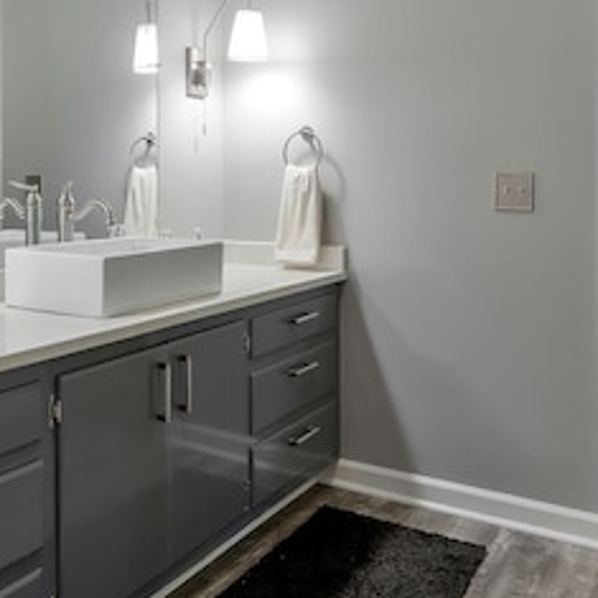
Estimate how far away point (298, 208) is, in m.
2.752
